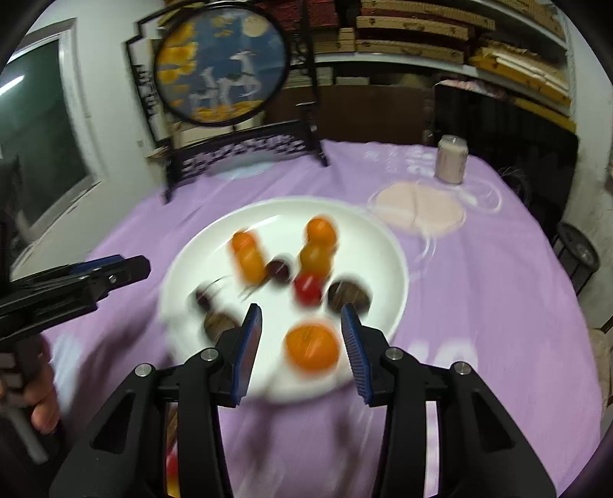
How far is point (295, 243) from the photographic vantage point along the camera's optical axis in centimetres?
29.5

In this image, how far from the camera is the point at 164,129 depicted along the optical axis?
1.201 m

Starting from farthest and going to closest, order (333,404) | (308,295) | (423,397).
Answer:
(308,295), (333,404), (423,397)

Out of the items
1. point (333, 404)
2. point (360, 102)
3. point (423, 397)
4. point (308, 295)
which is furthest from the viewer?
point (360, 102)

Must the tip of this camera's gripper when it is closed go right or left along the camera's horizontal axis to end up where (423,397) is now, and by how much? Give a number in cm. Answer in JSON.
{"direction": "right", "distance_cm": 3.5}

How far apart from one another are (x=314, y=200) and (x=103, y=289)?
265 millimetres

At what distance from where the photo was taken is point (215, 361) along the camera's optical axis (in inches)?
2.86

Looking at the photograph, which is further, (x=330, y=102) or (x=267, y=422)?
(x=330, y=102)

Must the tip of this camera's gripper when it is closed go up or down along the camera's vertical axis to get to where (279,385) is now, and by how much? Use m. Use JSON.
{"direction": "down", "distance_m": 0.062}

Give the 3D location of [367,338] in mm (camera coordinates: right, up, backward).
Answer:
(27, -36, -90)

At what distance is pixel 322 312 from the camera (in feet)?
0.718

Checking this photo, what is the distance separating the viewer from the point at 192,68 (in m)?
0.342

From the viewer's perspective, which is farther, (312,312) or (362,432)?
(312,312)

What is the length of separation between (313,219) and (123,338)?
272 mm

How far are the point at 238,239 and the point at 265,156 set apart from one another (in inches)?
13.58

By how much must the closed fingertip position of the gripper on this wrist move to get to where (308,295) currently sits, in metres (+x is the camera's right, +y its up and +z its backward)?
(0.004, -0.004, -0.083)

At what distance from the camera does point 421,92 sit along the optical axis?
81.1 centimetres

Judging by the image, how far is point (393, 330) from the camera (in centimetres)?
16.6

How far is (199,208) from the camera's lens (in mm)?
409

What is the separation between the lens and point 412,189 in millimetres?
378

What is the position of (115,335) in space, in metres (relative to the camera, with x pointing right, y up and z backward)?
(-0.235, -0.107, -0.209)

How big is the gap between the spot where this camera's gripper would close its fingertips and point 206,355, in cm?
6.6

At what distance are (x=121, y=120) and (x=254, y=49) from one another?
112.3 cm

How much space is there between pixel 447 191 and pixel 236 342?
427 millimetres

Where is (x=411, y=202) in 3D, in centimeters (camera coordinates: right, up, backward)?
(17.4, 7.7, -34.7)

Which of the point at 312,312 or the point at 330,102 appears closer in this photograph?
the point at 312,312

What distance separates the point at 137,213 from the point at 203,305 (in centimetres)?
39.8
